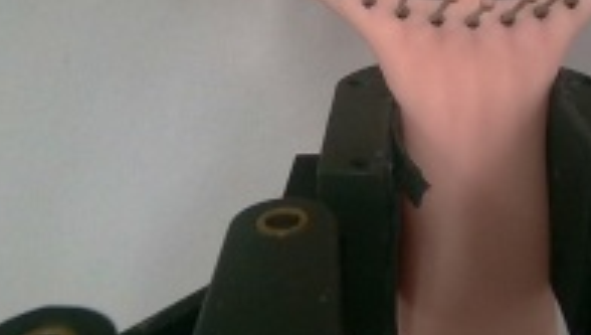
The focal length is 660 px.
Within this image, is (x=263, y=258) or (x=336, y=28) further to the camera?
(x=336, y=28)

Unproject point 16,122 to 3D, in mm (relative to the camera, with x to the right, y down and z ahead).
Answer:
(-54, -9, 138)

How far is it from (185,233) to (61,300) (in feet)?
0.09

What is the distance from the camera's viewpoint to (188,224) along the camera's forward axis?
13.1 cm

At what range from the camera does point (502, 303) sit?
0.262ft

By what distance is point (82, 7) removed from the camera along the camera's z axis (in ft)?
0.45

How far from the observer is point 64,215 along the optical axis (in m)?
0.14

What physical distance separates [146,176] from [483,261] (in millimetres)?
76

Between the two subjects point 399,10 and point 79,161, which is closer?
point 399,10

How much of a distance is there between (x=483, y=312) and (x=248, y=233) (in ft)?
0.10

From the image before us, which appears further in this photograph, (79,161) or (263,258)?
(79,161)

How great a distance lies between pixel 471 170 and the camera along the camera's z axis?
0.08m

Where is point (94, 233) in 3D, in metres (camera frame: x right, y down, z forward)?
(-0.037, 0.012, 0.134)

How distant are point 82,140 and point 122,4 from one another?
28mm

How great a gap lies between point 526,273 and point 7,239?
0.10 metres

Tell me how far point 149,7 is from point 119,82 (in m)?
0.02

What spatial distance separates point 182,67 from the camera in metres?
0.13

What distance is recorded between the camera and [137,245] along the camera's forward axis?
0.13 meters

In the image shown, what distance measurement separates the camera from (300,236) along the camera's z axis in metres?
0.07

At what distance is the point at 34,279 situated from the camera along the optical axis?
135mm

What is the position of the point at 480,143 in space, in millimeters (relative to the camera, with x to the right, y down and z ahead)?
(23, -3, 77)
